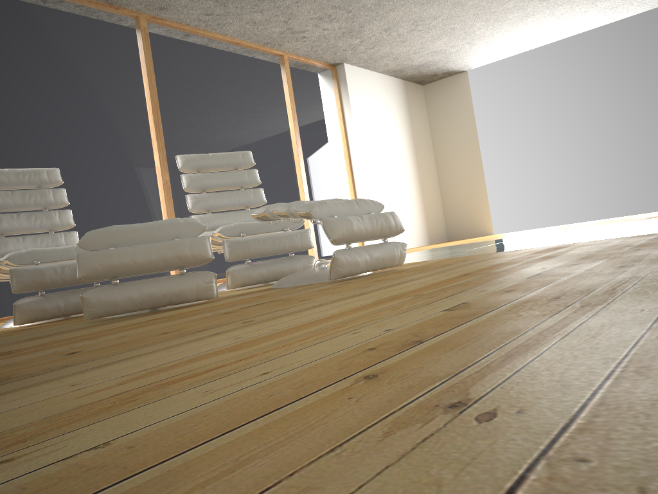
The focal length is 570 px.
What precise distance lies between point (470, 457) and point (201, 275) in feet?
7.34

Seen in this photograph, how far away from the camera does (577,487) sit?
32cm

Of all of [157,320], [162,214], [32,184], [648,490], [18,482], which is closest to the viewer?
[648,490]

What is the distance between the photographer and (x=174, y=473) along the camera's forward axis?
0.45 metres

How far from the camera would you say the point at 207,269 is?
519 centimetres

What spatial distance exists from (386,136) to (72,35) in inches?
170

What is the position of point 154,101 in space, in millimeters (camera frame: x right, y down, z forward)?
(-1523, -1121, 4972)

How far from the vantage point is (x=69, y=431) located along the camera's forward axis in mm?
629

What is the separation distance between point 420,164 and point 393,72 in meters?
1.40

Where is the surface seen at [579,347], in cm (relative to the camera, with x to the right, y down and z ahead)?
(29, 14, 66)

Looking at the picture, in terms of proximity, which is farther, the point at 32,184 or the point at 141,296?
the point at 32,184

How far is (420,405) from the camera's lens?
526mm

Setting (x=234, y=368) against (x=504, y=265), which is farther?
(x=504, y=265)

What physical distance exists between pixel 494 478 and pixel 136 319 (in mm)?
2048

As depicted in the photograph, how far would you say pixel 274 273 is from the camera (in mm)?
3362

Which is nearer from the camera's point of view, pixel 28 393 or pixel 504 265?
pixel 28 393

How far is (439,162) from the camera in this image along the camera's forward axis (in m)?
8.78

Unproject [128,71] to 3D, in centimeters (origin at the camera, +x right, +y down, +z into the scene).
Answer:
(-170, -135, 483)

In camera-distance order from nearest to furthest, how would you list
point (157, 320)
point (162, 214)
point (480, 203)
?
point (157, 320) → point (162, 214) → point (480, 203)

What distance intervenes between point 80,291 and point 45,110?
185 centimetres

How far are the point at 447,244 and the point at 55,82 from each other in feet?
15.1

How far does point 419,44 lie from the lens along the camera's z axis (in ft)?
22.7

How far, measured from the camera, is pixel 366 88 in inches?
296
